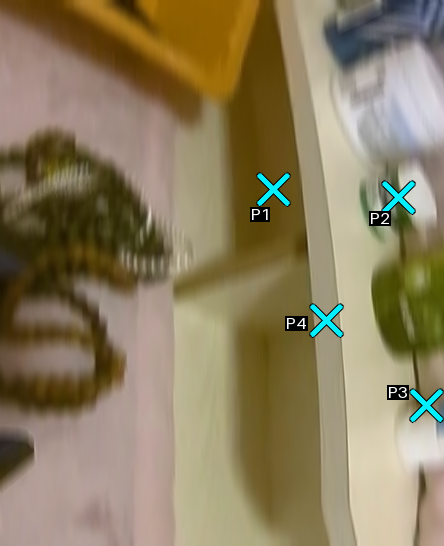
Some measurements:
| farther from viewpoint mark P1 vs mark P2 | mark P1 |
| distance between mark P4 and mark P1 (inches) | 6.6 |
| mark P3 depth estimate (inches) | 10.1 |
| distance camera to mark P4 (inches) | 8.9 |
